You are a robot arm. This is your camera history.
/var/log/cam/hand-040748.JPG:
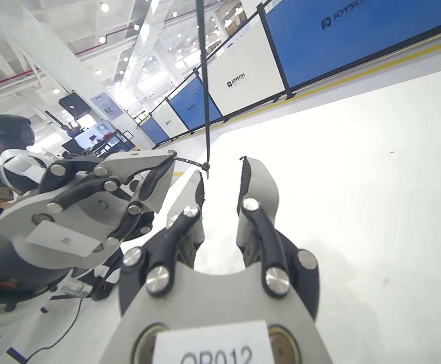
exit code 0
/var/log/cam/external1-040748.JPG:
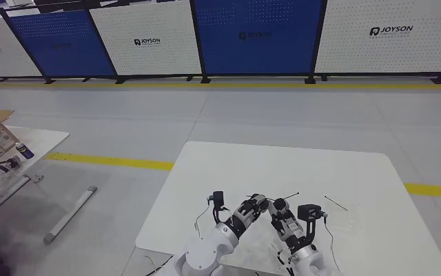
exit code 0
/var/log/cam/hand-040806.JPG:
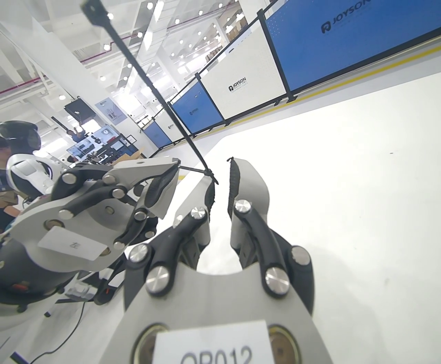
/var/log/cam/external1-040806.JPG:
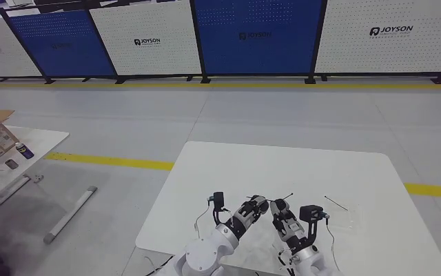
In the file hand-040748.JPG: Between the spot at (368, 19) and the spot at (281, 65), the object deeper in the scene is the spot at (281, 65).
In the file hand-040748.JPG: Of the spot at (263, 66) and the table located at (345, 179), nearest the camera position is the table located at (345, 179).
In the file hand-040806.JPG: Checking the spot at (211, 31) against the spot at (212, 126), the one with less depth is the spot at (212, 126).
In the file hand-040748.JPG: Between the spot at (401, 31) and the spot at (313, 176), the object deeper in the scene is the spot at (401, 31).
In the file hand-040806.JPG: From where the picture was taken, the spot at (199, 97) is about 3.2 m away.
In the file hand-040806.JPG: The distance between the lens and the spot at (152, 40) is 4.5 m.
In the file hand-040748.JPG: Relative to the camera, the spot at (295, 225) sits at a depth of 0.2 m.
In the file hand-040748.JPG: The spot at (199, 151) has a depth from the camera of 2.7 m.
